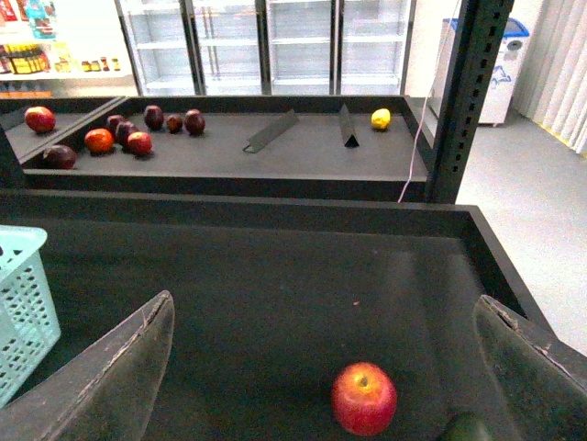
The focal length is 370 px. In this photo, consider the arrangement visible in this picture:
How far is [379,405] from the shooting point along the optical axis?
425 millimetres

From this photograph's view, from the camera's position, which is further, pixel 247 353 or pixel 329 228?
pixel 329 228

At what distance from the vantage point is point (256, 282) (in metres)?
0.685

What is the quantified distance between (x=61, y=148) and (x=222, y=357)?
0.905 metres

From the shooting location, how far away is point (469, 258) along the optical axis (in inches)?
28.61

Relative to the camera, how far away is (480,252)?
0.686 metres

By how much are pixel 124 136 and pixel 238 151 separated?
396 mm

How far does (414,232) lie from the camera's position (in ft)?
2.605

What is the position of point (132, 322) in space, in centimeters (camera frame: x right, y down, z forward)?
(-3.7, 2.2, 8.2)

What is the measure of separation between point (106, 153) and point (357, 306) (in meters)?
1.015

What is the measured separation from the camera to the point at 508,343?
0.282ft

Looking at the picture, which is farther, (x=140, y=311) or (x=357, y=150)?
(x=357, y=150)

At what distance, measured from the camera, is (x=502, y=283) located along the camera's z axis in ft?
1.963

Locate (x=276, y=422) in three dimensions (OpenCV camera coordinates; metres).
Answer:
(-0.022, 0.254, 0.468)

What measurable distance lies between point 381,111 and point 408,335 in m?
0.968

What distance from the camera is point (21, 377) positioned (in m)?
0.496

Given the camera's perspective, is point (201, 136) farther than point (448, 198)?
Yes
